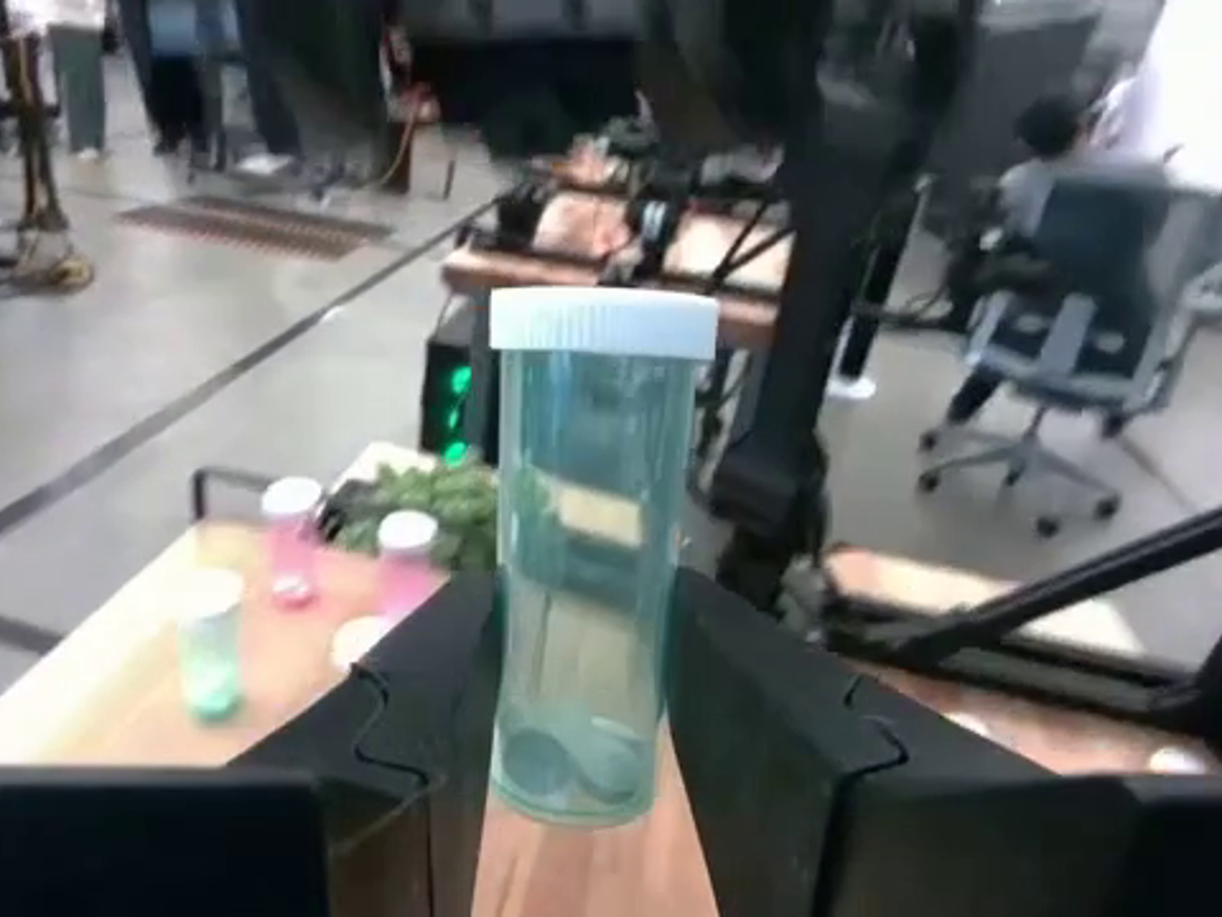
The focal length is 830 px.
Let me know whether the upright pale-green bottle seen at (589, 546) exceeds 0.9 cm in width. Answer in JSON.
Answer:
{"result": true}
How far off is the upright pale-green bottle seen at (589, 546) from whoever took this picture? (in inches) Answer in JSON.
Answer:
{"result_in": 3.9}
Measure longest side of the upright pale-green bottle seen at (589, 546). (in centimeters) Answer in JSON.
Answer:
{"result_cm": 6.6}
